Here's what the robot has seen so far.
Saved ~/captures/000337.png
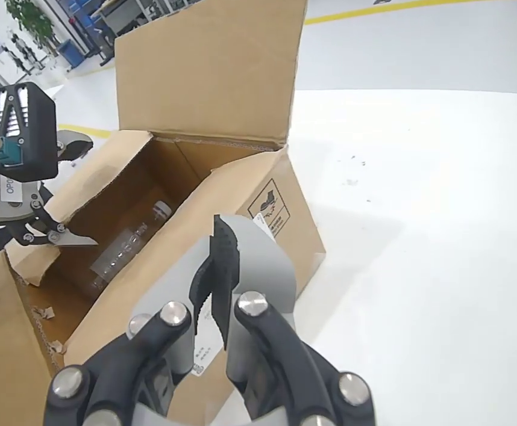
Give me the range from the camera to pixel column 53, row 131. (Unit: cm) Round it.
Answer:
22 centimeters
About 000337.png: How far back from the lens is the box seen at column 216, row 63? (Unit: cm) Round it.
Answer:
26 centimeters
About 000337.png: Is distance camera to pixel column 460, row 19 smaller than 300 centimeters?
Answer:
Yes
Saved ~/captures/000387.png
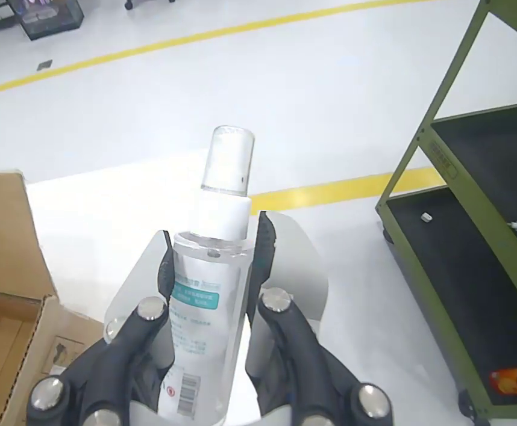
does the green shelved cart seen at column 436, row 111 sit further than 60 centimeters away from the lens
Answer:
Yes
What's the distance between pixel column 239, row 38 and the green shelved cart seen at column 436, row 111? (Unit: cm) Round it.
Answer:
162 centimeters
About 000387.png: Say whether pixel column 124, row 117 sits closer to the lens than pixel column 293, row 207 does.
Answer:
No
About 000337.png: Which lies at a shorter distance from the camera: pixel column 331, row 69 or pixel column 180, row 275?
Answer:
Pixel column 180, row 275
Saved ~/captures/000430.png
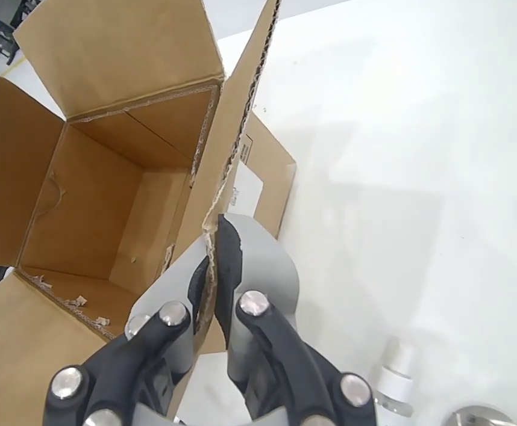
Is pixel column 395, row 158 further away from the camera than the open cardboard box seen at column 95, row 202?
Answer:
No
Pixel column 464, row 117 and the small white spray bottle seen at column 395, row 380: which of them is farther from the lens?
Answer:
Pixel column 464, row 117
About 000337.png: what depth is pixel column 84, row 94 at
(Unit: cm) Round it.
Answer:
396 centimeters
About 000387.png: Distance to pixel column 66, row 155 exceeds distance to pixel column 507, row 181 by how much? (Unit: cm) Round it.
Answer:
77 centimeters
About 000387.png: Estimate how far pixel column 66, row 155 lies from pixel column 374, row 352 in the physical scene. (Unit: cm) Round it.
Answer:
170 centimeters
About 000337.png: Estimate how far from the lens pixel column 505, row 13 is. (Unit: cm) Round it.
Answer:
149 centimeters
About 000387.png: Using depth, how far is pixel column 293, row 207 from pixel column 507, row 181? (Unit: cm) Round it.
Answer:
66 centimeters
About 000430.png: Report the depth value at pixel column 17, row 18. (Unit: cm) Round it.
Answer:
381 centimeters
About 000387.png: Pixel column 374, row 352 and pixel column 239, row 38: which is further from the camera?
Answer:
Pixel column 239, row 38
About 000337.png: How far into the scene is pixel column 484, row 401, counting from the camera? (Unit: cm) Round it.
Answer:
21 centimeters
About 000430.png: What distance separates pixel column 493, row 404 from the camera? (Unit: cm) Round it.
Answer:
22 centimeters
